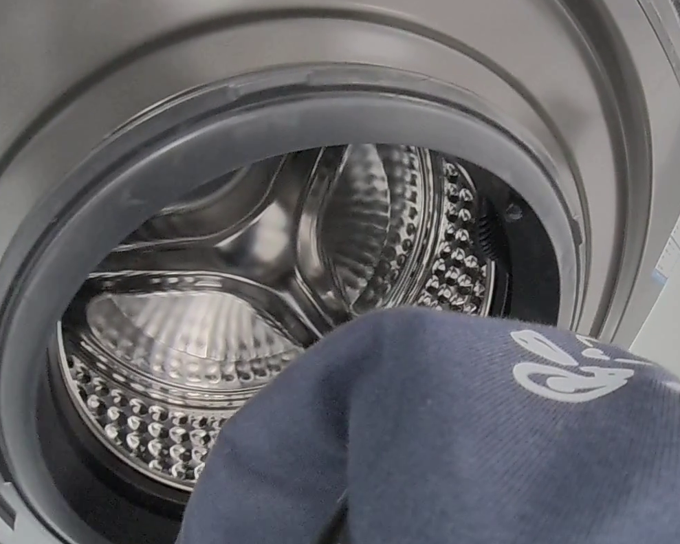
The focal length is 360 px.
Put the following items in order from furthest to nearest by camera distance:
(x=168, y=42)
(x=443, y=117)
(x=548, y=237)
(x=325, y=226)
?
(x=325, y=226)
(x=548, y=237)
(x=443, y=117)
(x=168, y=42)

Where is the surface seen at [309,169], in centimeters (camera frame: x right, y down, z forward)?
(-3.5, -11.3, 39.0)

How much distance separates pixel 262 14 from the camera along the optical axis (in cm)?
8.5

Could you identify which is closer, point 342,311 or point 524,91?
point 524,91

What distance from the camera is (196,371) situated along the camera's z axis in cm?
44.0

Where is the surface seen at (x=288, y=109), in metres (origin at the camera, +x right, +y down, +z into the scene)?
(-0.015, -0.044, 0.093)

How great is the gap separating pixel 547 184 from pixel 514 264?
0.257 ft

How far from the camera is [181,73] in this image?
8.4 centimetres

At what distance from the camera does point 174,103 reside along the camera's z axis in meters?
0.085

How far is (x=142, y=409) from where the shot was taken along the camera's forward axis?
38.2cm

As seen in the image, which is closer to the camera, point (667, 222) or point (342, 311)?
point (667, 222)

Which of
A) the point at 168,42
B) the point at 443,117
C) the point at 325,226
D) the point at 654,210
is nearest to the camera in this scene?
the point at 168,42

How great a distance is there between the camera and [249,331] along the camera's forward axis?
461 mm

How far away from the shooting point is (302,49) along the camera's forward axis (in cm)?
9.2

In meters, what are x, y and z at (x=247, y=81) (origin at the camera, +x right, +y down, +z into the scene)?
(-0.025, -0.050, 0.089)

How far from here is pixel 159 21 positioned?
7.7 centimetres

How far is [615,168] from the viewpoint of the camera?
6.42 inches

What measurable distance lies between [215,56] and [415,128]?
0.063m

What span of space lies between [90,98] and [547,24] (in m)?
0.157

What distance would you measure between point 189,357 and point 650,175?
499 mm

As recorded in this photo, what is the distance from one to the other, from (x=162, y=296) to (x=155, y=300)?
0.011 meters

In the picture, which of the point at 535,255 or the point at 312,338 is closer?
the point at 535,255

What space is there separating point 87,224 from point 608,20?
20.7 centimetres
